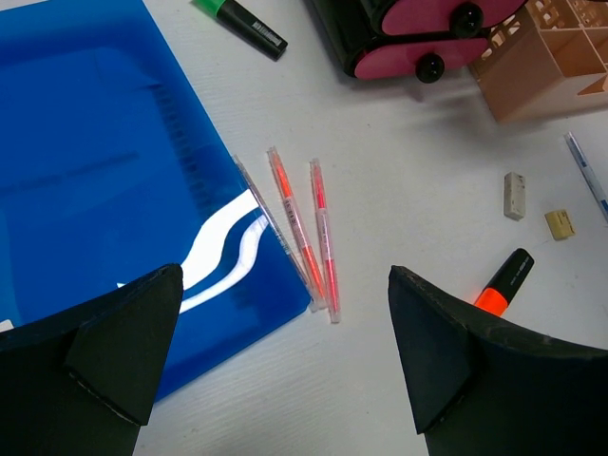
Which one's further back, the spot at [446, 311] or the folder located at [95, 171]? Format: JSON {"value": "folder located at [95, 171]"}
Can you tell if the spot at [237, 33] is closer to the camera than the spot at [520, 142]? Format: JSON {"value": true}
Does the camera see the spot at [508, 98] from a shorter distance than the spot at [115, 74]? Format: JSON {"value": false}
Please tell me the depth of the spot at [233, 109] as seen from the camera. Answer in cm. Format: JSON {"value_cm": 35.3}
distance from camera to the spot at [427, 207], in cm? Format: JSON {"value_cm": 39.2}
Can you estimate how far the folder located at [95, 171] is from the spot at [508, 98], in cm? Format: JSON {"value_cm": 45.6}
